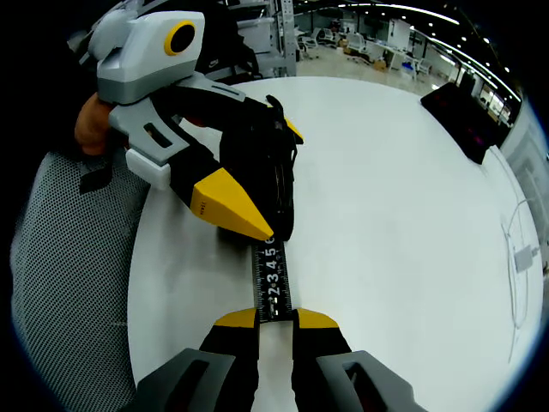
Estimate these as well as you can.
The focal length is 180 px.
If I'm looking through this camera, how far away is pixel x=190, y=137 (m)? 0.093 m
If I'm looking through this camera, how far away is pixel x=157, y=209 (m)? 0.183 m
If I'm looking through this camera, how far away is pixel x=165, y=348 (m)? 0.111 m
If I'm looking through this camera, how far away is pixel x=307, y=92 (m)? 0.288 m
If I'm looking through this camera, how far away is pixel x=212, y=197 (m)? 0.088 m
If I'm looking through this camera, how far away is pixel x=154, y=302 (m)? 0.132 m
